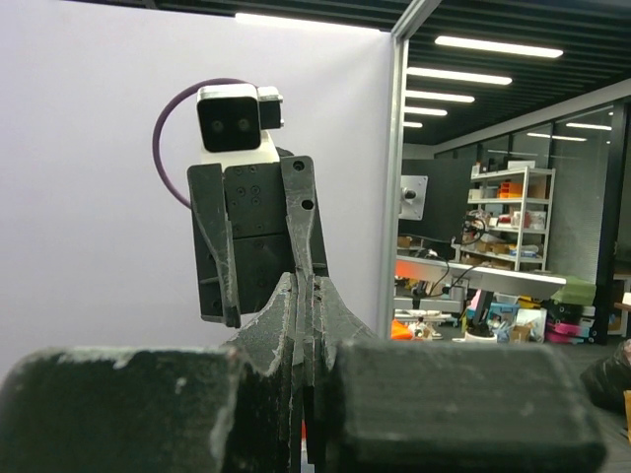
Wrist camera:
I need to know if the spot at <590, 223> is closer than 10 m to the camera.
yes
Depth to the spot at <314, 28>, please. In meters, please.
0.82 m
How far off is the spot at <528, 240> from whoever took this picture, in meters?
4.90 m
